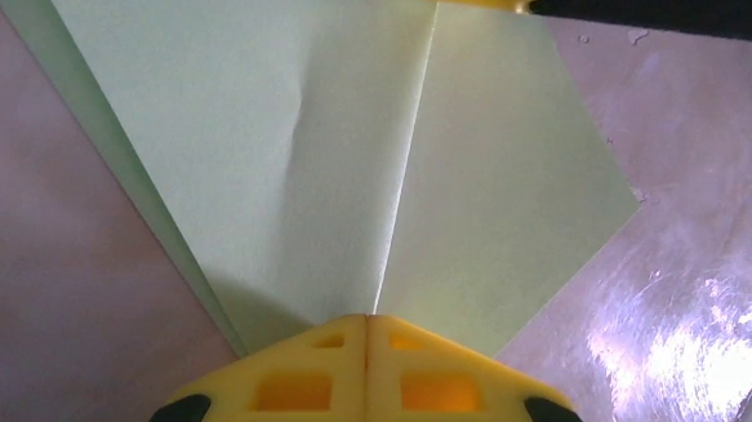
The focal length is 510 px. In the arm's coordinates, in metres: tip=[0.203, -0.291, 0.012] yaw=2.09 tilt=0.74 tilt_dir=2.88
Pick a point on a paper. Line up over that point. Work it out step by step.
Paper: pixel (259, 76)
Spot straight below the gripper: (356, 338)
Error right in the image ≈ -0.020 m
Error up in the image ≈ 0.048 m
Image right, in the arm's axes = (cos(yaw), sin(yaw)) = (cos(2.09), sin(2.09)) = (-0.496, 0.868)
Image up, in the arm's axes = (-sin(yaw), cos(yaw)) = (-0.868, -0.496)
Move = error right * image right + error up * image up = -0.020 * (-0.496, 0.868) + 0.048 * (-0.868, -0.496) = (-0.032, -0.041) m
New position = tip + move = (0.203, -0.291) + (-0.032, -0.041) = (0.171, -0.332) m
Length of the move = sqrt((-0.032)^2 + (-0.041)^2) = 0.052 m
Lined up before moving (within 0.02 m)? 0.052 >= 0.02, so no
